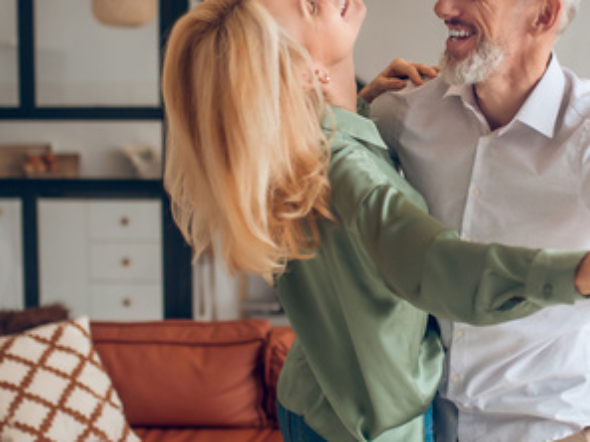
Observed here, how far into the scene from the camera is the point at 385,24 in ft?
14.1

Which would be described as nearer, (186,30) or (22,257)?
(186,30)

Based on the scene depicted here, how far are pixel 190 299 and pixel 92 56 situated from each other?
3.71ft

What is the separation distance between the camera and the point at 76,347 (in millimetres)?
3194

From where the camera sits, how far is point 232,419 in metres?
3.25

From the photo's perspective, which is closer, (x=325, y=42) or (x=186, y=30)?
(x=186, y=30)

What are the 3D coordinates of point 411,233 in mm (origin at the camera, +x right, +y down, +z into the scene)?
(132, 15, 1169)

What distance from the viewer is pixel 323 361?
1.39m

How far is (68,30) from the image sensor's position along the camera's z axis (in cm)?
469

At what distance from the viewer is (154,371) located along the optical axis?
3.32 metres

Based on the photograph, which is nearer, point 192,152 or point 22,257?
point 192,152

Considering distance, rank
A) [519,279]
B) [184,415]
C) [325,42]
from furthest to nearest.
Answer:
[184,415] → [325,42] → [519,279]

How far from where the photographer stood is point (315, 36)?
5.14 feet

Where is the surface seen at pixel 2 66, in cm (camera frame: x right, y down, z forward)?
(-125, -67, 477)

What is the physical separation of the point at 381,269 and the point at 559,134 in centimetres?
45

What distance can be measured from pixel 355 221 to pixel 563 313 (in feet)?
1.46

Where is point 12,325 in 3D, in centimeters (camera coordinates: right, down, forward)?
(-82, 31, 323)

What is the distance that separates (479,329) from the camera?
153 cm

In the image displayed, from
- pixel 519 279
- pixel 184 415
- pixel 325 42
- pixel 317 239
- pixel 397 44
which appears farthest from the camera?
pixel 397 44

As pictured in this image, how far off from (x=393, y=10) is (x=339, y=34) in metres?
2.79

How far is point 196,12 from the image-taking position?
1332 mm

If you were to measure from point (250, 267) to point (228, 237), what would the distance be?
0.15 feet

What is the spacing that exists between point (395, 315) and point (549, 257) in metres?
0.32
